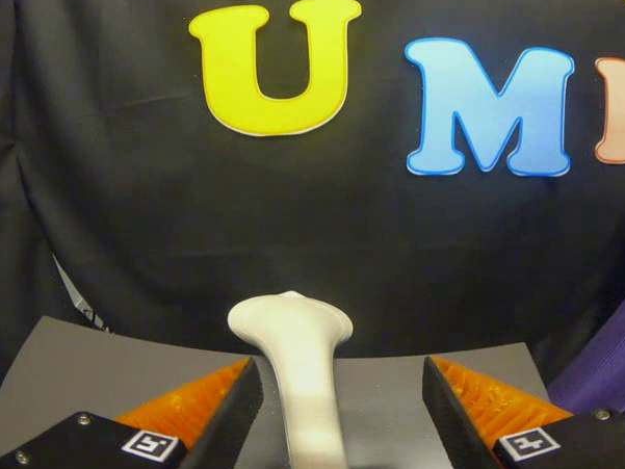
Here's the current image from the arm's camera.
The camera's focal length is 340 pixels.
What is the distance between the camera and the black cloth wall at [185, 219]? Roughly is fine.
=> Estimated at 651 millimeters.
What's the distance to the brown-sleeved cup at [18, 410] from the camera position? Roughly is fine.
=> I don't see the brown-sleeved cup anywhere in the frame.
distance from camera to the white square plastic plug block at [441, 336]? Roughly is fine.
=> I can't spot any white square plastic plug block.
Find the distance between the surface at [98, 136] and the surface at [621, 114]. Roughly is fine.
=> Roughly 1099 millimeters.
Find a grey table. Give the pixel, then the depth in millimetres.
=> [82, 363], 270 millimeters
